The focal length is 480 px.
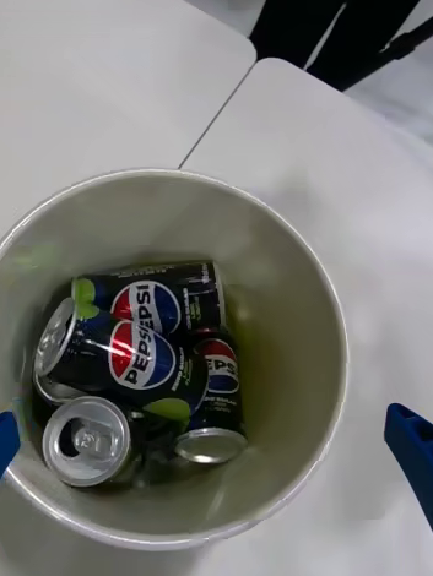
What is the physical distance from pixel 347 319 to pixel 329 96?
329 millimetres

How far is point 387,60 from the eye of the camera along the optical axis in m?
1.269

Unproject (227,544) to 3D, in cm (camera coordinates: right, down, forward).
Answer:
(1.0, 23.2, 43.2)

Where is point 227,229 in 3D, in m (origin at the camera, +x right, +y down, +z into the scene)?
(0.007, -0.039, 0.326)

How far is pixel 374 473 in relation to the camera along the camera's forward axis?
0.487 metres

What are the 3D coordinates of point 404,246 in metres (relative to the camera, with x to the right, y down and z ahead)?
(0.234, -0.051, 0.604)

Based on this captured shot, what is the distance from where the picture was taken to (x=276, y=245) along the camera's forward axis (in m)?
0.312

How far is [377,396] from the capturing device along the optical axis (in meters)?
0.520

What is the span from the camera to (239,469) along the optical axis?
306mm

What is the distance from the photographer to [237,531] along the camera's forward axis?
229 mm

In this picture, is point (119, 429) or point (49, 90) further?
point (49, 90)

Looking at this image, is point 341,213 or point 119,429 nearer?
point 119,429

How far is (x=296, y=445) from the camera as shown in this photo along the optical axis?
27.8 cm

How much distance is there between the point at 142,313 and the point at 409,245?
40.7 cm

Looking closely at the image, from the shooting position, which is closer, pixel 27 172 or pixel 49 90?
pixel 27 172

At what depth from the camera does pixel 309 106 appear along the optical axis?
25.92 inches

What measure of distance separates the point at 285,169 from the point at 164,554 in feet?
1.465

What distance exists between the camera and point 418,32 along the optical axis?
3.839 feet

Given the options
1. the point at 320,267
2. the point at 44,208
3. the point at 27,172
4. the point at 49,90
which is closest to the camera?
the point at 44,208

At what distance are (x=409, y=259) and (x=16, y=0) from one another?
1.973 ft

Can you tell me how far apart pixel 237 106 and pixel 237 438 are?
0.459 meters

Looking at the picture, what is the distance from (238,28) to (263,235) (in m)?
1.796

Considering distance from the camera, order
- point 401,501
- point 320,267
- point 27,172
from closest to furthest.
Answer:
point 320,267
point 401,501
point 27,172
